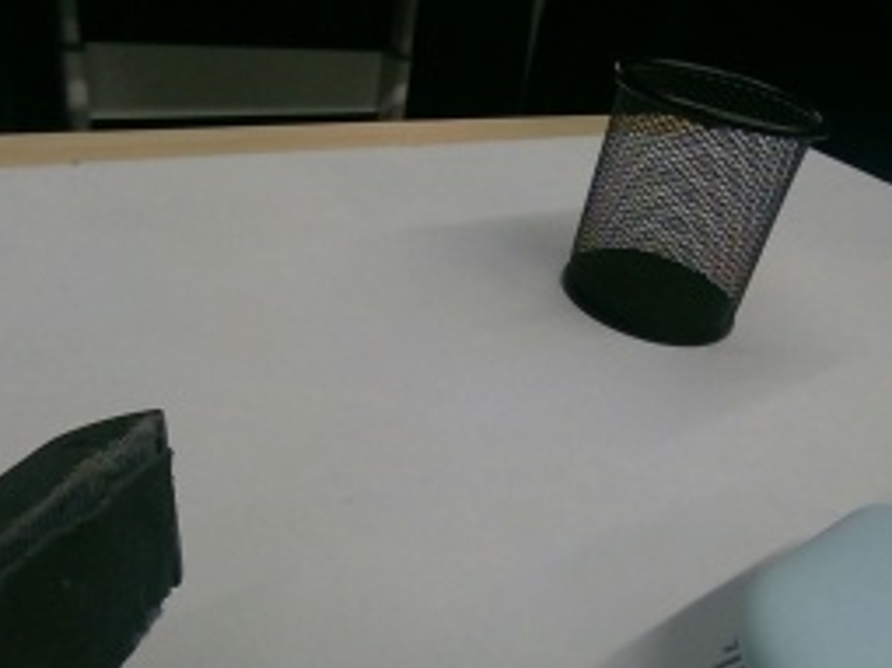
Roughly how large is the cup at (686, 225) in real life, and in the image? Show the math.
Actual size: about 12.4 cm
Endpoints: (658, 339), (726, 71)
Size in pixels = sqrt((726 - 658)^2 + (339 - 71)^2) = 276 px
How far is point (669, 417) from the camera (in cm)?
28.8
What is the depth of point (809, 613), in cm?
15.9
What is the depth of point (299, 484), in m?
0.223
